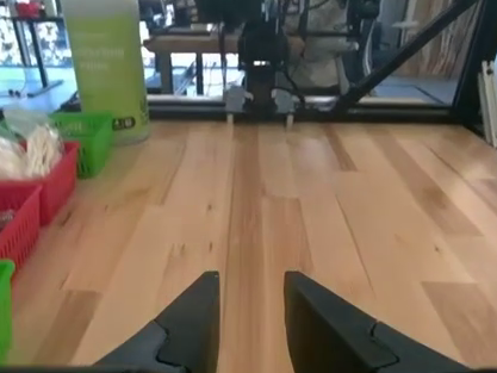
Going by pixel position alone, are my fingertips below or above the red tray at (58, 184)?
In the picture, the fingertips are below the red tray at (58, 184).
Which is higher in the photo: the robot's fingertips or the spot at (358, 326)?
The robot's fingertips are higher in the photo.
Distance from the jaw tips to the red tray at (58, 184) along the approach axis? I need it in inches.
Roughly 12.0 in ahead of the tips.
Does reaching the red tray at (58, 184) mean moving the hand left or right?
Left for the red tray at (58, 184).
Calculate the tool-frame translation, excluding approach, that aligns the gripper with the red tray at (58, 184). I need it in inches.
It's 7.3 in left and 2.0 in down.
